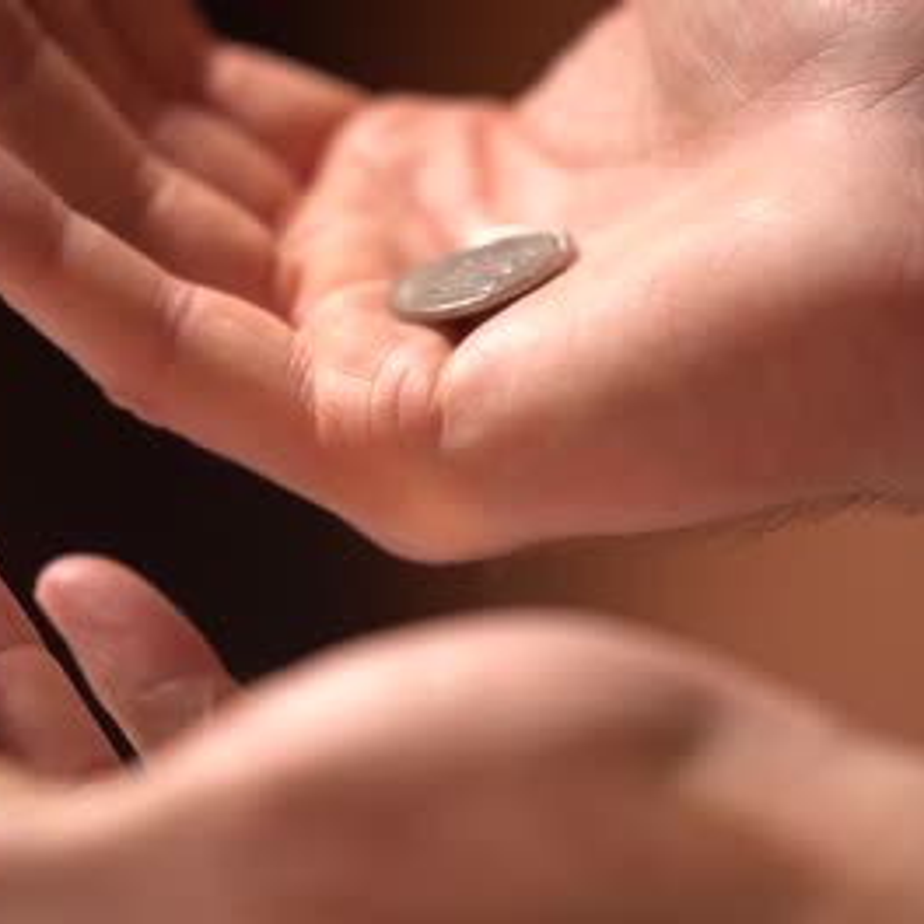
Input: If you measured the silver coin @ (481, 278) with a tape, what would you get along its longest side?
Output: 2.4 cm
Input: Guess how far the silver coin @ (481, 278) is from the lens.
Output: 33.1 cm
